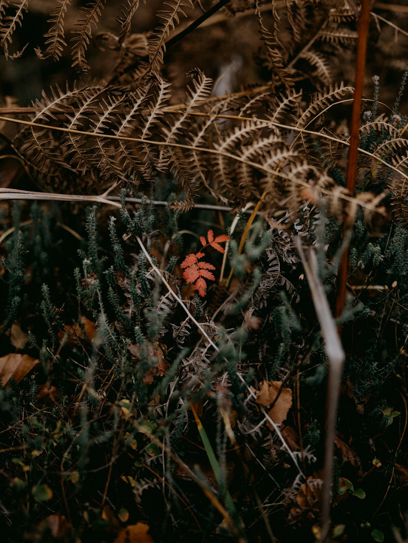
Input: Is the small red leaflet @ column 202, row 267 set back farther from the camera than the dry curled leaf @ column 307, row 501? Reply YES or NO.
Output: YES
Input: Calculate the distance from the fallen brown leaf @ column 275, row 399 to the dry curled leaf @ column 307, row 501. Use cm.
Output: approx 7.8cm
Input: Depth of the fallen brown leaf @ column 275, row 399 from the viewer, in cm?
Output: Depth: 33.1cm.
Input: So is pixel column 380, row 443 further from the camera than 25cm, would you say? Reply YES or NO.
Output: YES
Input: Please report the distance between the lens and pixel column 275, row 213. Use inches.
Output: Around 16.2in.
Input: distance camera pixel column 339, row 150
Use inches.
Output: Roughly 16.5in from the viewpoint.
